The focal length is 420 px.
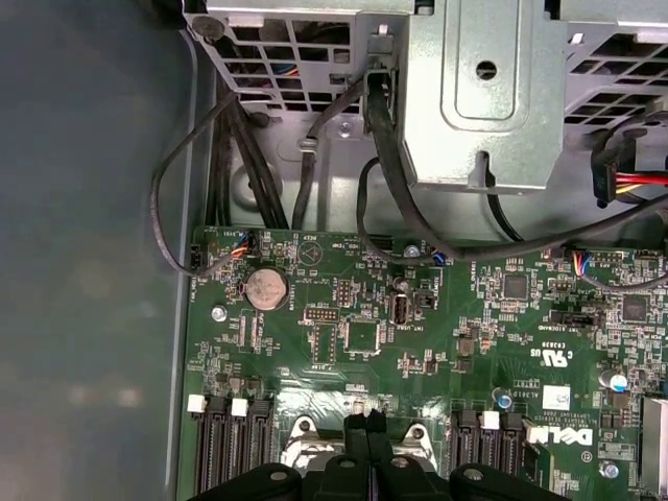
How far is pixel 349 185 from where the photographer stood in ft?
0.728

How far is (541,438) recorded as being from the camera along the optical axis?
0.184 m

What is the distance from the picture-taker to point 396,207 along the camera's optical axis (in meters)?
0.220

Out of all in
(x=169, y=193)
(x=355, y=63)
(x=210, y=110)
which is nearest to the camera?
(x=355, y=63)

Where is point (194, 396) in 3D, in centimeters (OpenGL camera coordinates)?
(-6.3, -6.4, -18.9)

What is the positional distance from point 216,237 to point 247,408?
85 mm

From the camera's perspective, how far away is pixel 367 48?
5.90 inches

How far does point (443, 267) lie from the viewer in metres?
0.205

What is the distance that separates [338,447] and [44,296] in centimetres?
14.2

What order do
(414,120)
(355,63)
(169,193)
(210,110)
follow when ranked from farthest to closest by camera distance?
(210,110) → (169,193) → (355,63) → (414,120)

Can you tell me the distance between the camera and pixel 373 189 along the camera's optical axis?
221mm

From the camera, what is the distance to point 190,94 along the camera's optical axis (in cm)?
20.0

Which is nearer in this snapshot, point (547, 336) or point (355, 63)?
point (355, 63)

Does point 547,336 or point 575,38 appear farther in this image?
point 547,336

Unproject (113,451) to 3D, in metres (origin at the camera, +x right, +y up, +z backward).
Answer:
(-0.081, -0.072, -0.152)

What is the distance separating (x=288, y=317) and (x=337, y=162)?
0.283ft

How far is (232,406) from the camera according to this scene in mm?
197

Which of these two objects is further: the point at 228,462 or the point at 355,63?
the point at 228,462

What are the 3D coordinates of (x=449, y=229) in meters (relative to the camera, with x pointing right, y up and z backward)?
(0.062, 0.015, -0.218)

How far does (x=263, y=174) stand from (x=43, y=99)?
0.115 metres

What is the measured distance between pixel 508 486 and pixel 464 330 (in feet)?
0.376

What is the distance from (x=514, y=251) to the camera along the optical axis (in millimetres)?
195
